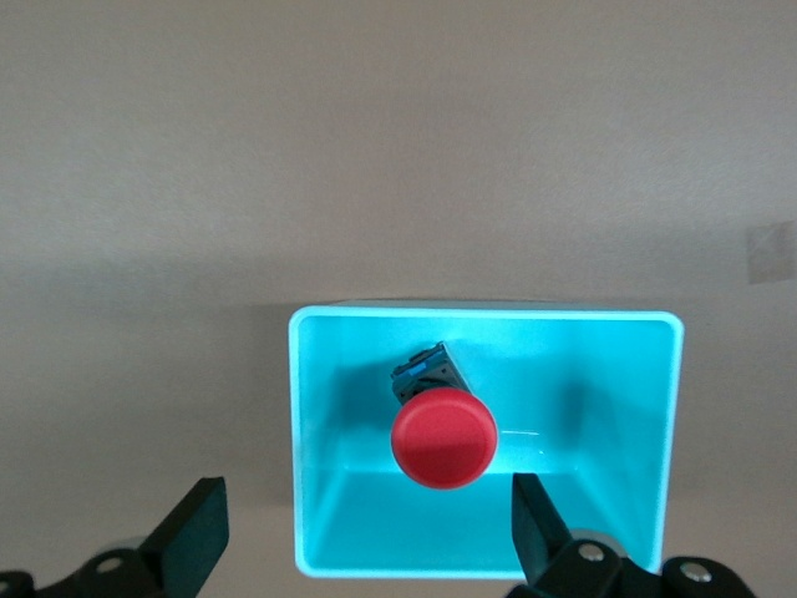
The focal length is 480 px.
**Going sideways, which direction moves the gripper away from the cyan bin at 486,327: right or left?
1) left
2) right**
1

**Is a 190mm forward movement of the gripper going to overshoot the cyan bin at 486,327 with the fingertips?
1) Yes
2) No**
1

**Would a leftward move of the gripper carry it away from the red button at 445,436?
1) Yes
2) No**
1

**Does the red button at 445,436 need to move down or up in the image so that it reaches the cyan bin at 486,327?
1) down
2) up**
2

